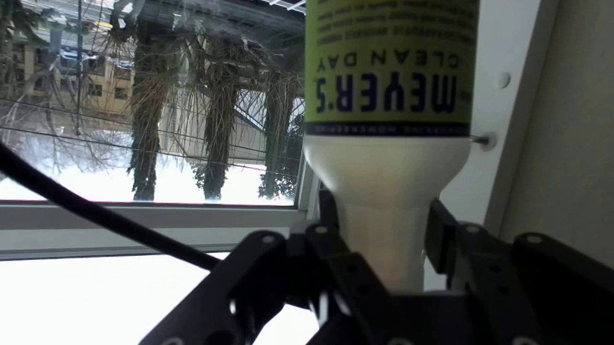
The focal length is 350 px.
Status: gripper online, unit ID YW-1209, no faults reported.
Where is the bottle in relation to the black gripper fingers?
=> The bottle is held between the black gripper fingers.
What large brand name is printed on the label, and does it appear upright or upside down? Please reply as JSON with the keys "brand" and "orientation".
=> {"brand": "MEYER'S", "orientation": "upside down"}
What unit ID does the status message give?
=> YW-1209
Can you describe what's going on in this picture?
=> A black gripper is holding an upside-down white bottle with a green label in front of a window. Outside, there are trees, snow on the ground and some buildings. A dark cable also crosses the lower left of the view.
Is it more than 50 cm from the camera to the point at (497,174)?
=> No.
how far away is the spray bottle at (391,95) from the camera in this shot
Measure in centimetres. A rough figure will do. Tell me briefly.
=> The distance between the lens and the spray bottle at (391,95) is 11 cm.
